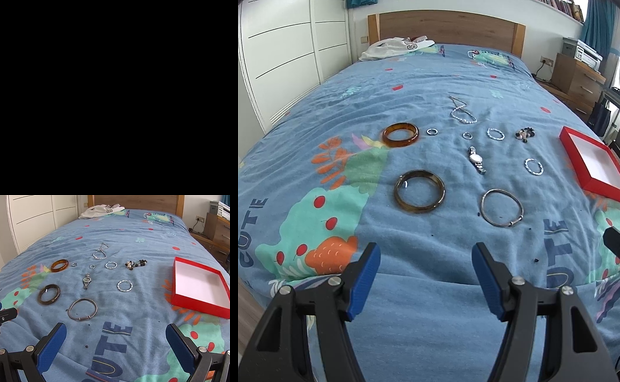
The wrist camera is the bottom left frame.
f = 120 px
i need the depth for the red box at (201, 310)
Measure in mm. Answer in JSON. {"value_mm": 228}
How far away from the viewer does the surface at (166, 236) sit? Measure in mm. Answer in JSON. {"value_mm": 692}
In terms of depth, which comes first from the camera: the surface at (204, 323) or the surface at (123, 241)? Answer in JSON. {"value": "surface at (204, 323)"}
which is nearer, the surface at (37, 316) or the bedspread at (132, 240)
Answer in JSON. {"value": "surface at (37, 316)"}
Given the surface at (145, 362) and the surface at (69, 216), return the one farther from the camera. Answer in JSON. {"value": "surface at (69, 216)"}
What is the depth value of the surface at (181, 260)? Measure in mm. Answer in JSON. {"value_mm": 365}
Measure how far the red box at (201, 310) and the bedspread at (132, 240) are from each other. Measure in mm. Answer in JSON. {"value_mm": 486}
